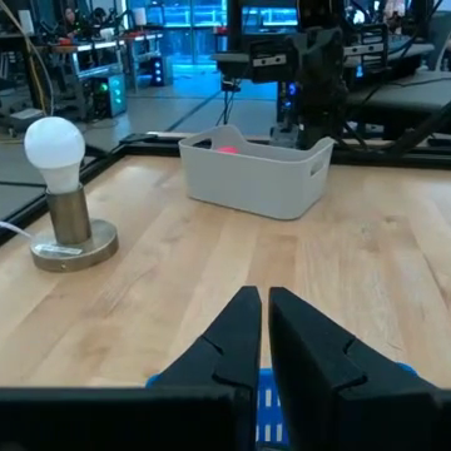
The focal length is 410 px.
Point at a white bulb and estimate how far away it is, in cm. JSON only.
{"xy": [54, 139], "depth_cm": 40.2}
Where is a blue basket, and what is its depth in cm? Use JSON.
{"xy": [272, 431], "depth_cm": 24.8}
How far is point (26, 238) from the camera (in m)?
0.503
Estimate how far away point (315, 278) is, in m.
0.420
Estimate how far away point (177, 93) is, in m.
5.185
